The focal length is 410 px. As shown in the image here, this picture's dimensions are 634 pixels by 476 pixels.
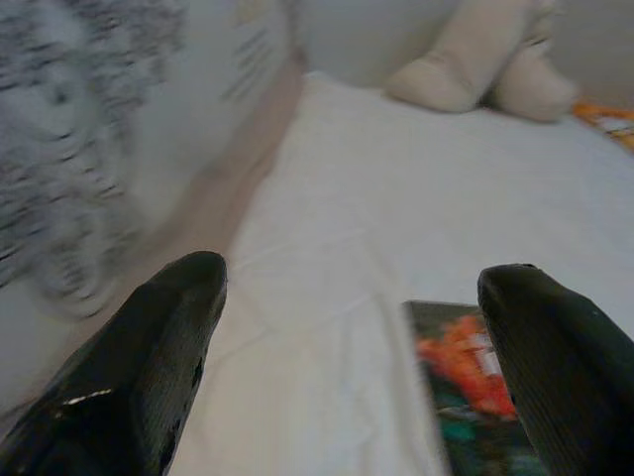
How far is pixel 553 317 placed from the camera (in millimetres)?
72

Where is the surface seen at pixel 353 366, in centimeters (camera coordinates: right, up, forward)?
(2.7, -10.2, 33.0)

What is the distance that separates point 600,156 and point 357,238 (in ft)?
2.313

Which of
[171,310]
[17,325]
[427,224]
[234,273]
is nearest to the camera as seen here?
[171,310]

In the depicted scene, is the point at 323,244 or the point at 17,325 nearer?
the point at 17,325

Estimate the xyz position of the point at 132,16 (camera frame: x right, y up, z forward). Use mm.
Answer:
(-125, 149, 270)

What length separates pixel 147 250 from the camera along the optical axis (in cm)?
30.7

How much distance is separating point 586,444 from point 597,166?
37.81 inches

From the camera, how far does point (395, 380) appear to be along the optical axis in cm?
32.3

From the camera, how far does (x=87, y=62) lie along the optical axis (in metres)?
0.226

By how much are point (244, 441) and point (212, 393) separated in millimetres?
45

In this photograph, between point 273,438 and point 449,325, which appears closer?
point 273,438

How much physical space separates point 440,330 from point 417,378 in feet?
0.186

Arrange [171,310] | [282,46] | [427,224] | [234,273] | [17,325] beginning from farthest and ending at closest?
[282,46] → [427,224] → [234,273] → [17,325] → [171,310]

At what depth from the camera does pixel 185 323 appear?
0.075 m

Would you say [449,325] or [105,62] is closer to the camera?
[105,62]

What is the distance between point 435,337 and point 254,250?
21.0 cm

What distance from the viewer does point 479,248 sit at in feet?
1.678

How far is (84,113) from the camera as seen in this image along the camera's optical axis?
8.78 inches

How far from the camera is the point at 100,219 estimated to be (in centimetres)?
24.1

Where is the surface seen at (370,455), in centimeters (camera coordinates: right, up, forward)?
(3.4, -14.4, 27.1)

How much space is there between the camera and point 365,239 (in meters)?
0.494

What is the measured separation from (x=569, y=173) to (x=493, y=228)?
370 millimetres
